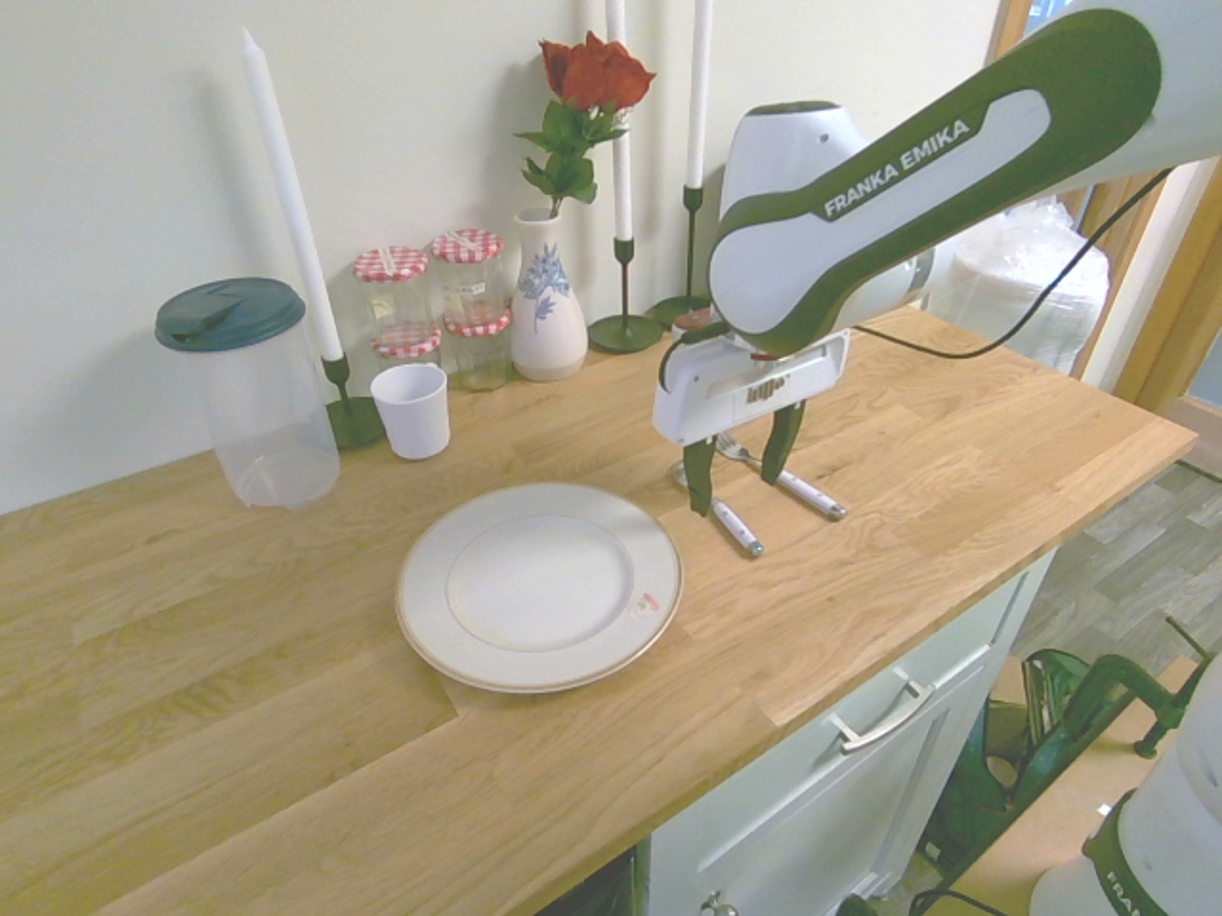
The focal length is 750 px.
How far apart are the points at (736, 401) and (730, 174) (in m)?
0.181
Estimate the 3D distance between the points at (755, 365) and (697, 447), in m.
0.087
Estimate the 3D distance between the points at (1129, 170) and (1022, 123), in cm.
5.7
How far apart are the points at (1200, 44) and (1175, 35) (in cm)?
1.0
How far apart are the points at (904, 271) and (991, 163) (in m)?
0.127
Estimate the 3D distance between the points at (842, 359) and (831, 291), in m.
0.274
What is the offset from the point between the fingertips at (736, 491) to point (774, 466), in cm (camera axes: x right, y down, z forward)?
3.8, -2.4, 0.4
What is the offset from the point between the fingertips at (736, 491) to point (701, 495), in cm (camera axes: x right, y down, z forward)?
-3.8, 0.2, -3.8
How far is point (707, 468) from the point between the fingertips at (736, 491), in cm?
7.5
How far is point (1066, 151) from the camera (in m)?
0.322
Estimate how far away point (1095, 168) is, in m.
0.332
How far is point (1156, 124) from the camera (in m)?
0.311
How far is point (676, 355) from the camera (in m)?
0.584
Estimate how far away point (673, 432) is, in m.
0.607
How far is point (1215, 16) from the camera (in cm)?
29.1
